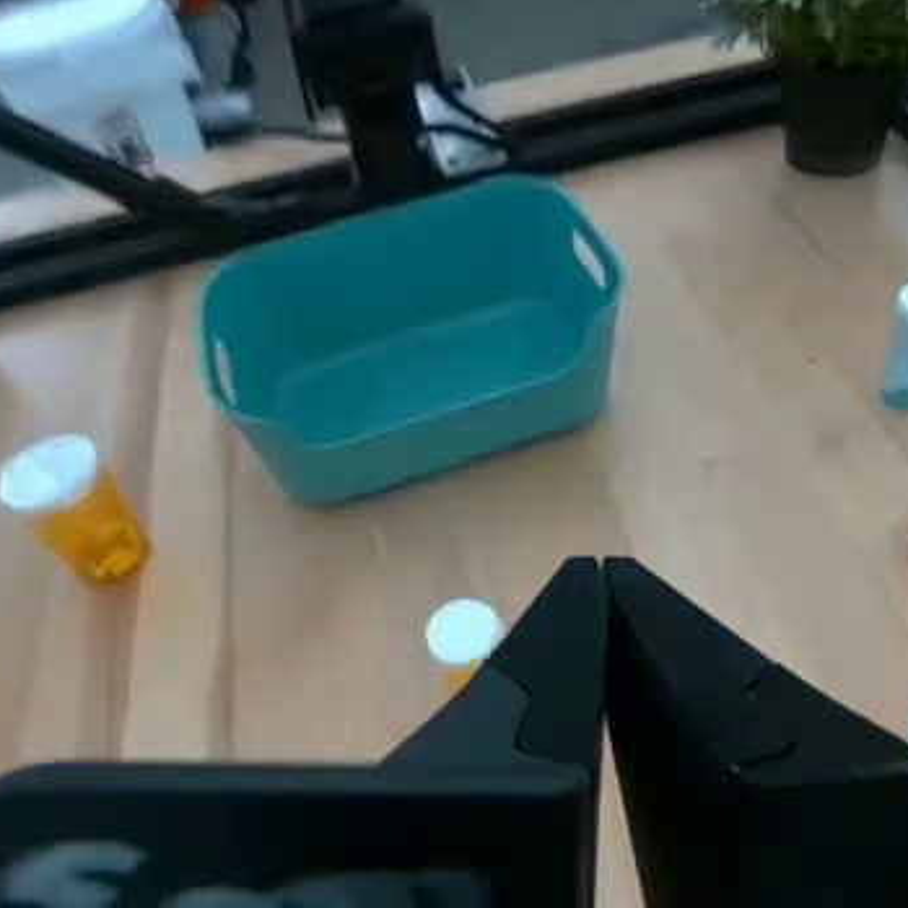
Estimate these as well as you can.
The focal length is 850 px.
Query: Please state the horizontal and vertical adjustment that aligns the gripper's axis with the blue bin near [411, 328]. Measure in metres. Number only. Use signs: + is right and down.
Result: [-0.074, 0.057]
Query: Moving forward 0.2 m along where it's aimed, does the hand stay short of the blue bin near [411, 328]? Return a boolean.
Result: true
